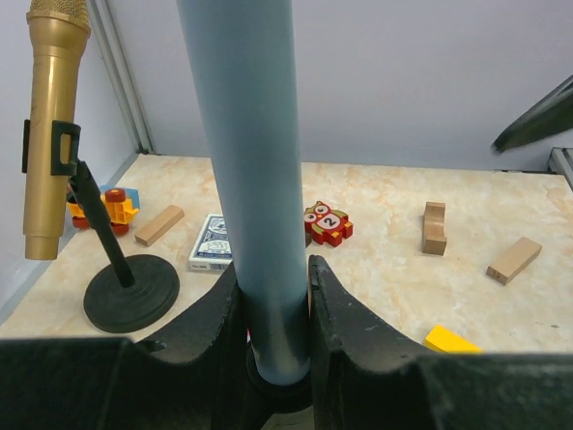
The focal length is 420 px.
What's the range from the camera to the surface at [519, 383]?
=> 1.3 in from the camera.
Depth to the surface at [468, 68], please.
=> 24.4 in, roughly.
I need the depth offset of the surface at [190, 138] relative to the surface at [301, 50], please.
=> By about 5.8 in.
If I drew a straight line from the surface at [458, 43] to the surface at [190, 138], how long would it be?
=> 19.1 in
